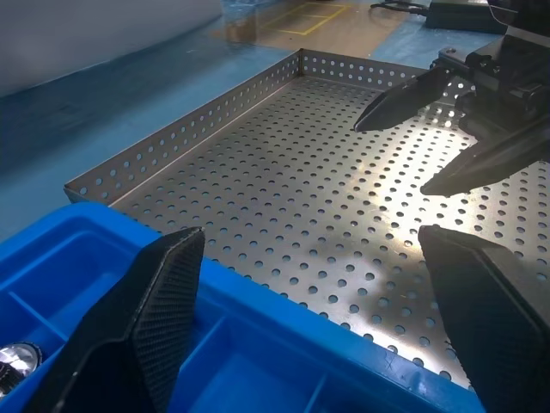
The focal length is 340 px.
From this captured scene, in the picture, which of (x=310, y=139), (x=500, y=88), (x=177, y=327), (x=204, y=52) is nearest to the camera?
(x=177, y=327)

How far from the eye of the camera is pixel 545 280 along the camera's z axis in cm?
22.9

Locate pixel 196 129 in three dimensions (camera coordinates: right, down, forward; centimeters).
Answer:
(-8.7, -8.7, 36.5)

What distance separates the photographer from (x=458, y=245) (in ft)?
0.273

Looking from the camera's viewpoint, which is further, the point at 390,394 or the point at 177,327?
the point at 390,394

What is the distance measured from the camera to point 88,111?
439 mm

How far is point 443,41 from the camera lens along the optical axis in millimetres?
641

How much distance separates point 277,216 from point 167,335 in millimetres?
212

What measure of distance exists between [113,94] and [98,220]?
35.1 cm

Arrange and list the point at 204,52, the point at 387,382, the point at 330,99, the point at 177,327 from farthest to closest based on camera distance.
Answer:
the point at 204,52 > the point at 330,99 > the point at 387,382 > the point at 177,327

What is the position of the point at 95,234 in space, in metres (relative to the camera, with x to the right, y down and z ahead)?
(-0.111, 0.015, 0.204)

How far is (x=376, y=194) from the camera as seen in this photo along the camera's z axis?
30.2cm

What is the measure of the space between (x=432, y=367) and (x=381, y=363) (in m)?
0.075

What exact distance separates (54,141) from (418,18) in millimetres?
807

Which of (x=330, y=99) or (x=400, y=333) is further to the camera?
(x=330, y=99)

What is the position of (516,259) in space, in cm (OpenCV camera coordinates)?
(5.4, 1.1, 7.4)

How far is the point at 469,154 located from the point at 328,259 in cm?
11.7

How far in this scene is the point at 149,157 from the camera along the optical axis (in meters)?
0.322

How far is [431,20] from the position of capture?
0.714m

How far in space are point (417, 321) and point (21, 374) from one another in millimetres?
219

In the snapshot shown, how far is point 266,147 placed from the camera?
36.6 cm

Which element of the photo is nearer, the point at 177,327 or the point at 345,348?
the point at 177,327

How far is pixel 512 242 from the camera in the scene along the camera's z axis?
254 mm
